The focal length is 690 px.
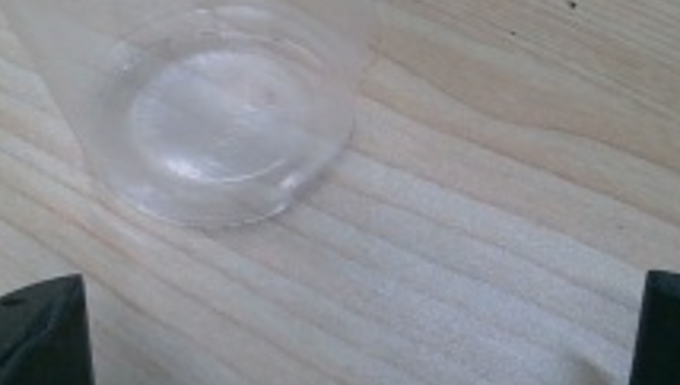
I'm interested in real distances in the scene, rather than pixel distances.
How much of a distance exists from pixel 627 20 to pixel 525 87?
0.030m

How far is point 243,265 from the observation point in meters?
0.113

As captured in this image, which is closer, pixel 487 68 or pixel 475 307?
pixel 475 307

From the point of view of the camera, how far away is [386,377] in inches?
4.06

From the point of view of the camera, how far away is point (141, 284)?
0.360ft

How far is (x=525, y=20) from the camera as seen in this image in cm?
14.9

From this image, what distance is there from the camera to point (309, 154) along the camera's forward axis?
115 millimetres

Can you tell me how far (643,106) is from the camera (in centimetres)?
13.7

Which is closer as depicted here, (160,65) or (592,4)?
(160,65)

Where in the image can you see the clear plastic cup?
(217,119)

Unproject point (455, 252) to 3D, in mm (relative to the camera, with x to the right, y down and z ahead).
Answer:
(19, 10, 116)

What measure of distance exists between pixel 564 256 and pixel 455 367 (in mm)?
28

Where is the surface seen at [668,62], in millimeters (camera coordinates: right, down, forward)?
(65, -25, 144)

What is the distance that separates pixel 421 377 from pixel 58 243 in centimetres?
6.4

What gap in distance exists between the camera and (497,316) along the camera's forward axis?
4.32 inches

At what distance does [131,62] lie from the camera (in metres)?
0.086

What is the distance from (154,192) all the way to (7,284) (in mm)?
28

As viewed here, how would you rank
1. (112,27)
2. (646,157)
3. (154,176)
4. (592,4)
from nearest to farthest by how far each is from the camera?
(112,27)
(154,176)
(646,157)
(592,4)
